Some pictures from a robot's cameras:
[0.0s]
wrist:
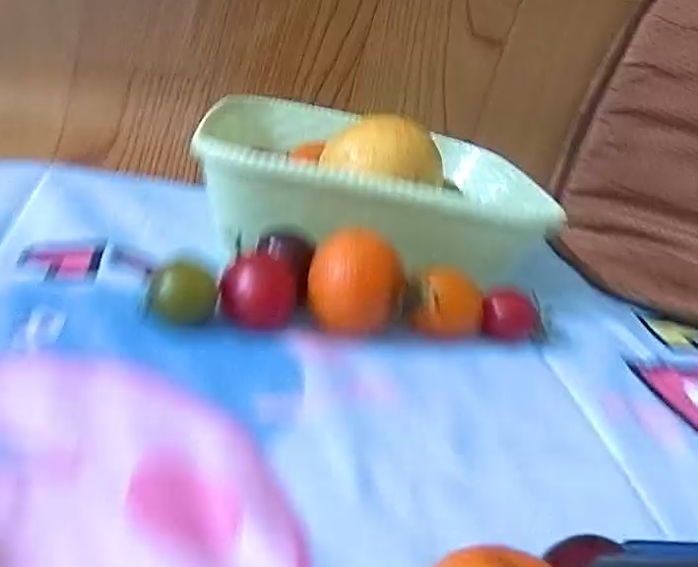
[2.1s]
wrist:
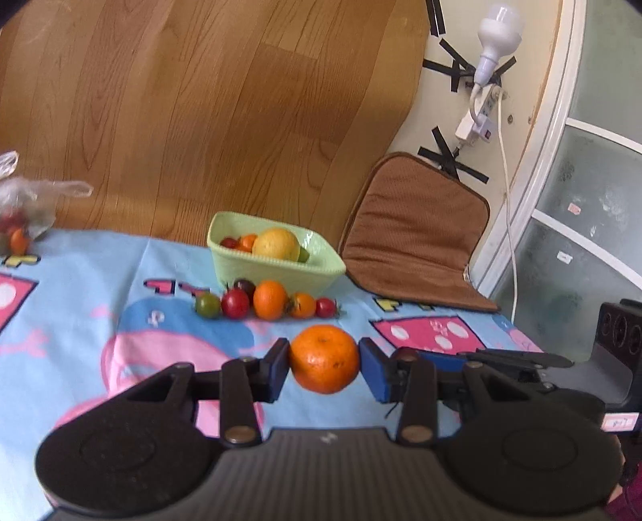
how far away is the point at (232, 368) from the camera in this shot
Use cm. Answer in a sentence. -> It's about 9.8 cm away.
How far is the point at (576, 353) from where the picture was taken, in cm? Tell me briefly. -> Roughly 49.0 cm from the viewpoint.
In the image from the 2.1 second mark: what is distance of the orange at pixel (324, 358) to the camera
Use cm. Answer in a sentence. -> It's about 13.3 cm away.
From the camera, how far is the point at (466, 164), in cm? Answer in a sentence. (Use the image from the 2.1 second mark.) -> The depth is 57.7 cm.
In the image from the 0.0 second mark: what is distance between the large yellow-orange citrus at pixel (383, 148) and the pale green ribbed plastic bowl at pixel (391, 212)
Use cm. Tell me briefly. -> Around 5.1 cm.
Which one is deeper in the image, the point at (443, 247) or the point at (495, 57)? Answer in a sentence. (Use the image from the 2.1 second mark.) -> The point at (443, 247) is farther.
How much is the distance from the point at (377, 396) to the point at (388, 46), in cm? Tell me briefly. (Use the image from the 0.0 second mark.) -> About 28.6 cm, straight-line.
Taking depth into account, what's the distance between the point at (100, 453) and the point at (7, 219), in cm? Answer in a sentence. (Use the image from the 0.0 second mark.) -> The distance is about 17.8 cm.
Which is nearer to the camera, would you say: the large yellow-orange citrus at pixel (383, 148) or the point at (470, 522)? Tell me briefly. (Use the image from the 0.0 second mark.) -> Looks like the point at (470, 522).
